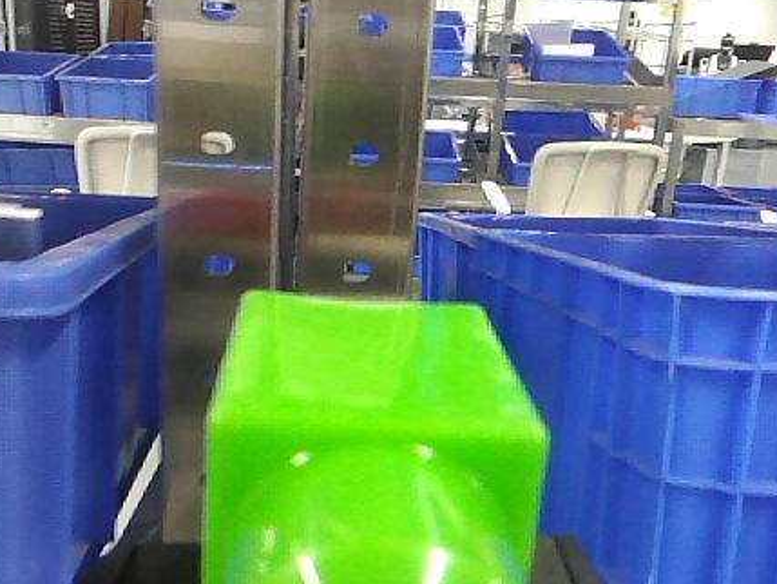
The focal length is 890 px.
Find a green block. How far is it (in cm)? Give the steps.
Location: (361, 401)
Endpoints: (201, 554), (533, 554)
Apparent size = 533 - 201 = 332 px
Actual size ~ 3.3 cm
Depth = focal length * actual size / apparent size = 890 * 3.3 / 332 = 8.8 cm
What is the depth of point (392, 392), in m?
0.089
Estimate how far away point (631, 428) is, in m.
0.378
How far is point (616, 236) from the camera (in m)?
0.763
